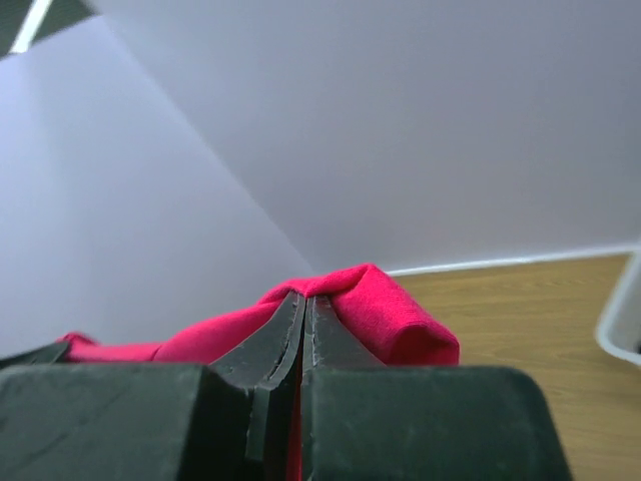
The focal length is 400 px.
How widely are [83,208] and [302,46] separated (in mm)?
554

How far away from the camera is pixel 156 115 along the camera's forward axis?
0.96 metres

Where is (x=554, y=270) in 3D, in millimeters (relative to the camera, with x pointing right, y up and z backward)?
(472, -54, -799)

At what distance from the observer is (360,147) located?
862mm

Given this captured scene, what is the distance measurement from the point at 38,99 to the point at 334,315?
0.93 metres

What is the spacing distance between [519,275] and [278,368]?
878mm

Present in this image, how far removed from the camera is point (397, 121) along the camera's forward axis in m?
0.78

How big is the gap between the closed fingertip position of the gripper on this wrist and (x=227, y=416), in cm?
10.9

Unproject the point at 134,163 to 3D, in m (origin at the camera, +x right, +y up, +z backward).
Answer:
(-0.433, 0.183, -0.908)

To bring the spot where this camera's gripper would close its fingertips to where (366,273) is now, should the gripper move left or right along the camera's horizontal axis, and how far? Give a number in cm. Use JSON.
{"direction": "right", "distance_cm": 2.0}

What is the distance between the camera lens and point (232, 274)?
106.5cm

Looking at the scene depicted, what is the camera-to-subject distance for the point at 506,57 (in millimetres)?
615

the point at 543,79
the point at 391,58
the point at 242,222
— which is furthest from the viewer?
the point at 242,222

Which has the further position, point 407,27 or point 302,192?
point 302,192

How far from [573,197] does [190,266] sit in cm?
84.2

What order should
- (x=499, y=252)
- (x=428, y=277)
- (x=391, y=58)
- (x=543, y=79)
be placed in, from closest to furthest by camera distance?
(x=543, y=79) < (x=391, y=58) < (x=499, y=252) < (x=428, y=277)

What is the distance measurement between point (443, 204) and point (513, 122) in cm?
23.9

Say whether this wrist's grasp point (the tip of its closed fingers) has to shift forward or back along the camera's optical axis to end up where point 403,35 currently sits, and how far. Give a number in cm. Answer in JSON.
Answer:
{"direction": "forward", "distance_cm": 50.7}

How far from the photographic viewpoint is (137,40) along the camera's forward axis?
90.3 centimetres

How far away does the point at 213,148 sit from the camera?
1.07 metres

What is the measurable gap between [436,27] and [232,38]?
1.333 feet

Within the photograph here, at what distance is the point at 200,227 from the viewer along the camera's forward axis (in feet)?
3.33

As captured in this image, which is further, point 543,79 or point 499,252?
point 499,252

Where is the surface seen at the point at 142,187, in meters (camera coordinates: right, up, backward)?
(-0.417, 0.129, -0.915)

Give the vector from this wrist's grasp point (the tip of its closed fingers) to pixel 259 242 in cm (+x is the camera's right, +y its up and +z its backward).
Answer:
(-17.6, 2.3, -99.9)

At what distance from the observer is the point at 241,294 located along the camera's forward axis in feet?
3.53

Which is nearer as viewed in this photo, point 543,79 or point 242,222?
point 543,79
